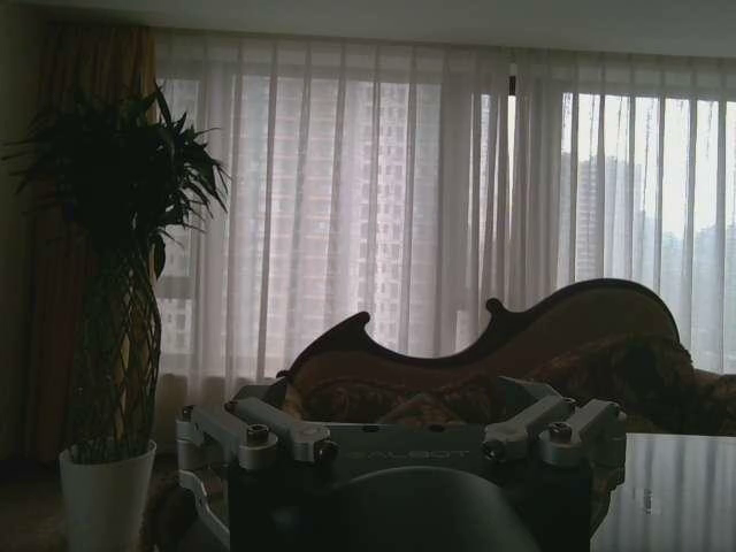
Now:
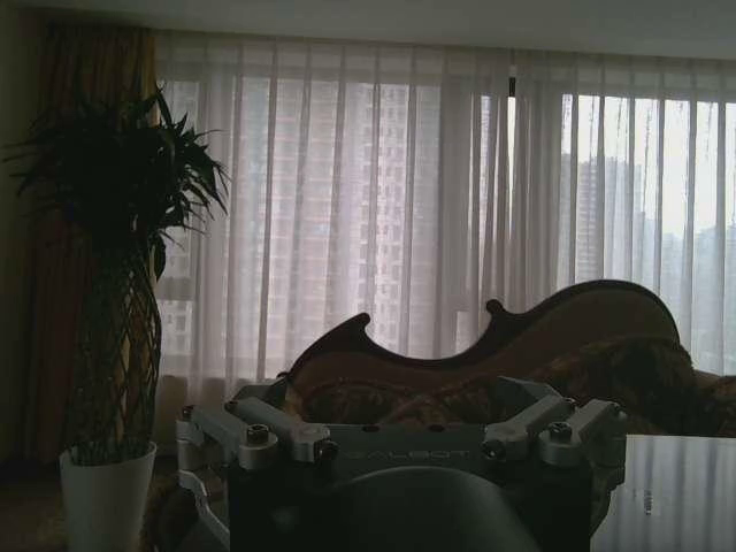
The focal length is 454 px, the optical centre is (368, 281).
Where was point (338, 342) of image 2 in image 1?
[338, 340]
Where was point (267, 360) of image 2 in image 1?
[267, 359]
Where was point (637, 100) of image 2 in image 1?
[637, 99]
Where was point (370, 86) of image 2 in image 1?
[370, 85]
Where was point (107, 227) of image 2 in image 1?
[107, 225]
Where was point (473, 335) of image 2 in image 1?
[473, 333]
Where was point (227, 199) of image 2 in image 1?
[226, 198]
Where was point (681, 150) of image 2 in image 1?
[681, 148]
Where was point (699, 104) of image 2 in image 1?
[700, 102]
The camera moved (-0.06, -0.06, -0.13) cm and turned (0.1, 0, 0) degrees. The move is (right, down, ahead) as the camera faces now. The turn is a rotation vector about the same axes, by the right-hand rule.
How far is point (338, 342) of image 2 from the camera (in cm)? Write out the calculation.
Same point in image 1: (338, 340)
Lens distortion: small
Without the rotation = (338, 340) rotated by (-0.1, 0, 0) degrees = (338, 341)
Parallax in y = 341 - 342 = -1 px, too small to triangulate
Estimated depth ≈ 185.9 cm
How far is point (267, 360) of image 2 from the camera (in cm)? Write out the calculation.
Same point in image 1: (267, 359)
Lens distortion: small
Without the rotation = (267, 359) rotated by (-0.1, 0, 0) degrees = (267, 360)
Parallax in x = 267 - 267 = 0 px, too small to triangulate
Estimated depth ≈ 241.7 cm
